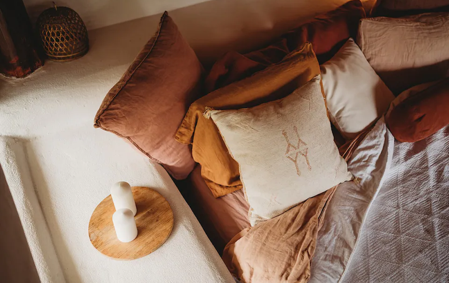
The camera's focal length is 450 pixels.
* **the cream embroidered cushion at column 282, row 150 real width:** 0.5 meters.
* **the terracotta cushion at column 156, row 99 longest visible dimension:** 0.6 meters.
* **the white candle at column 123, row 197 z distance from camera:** 1.6 meters.
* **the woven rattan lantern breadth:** 0.2 meters.
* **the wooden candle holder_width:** 0.3 meters.
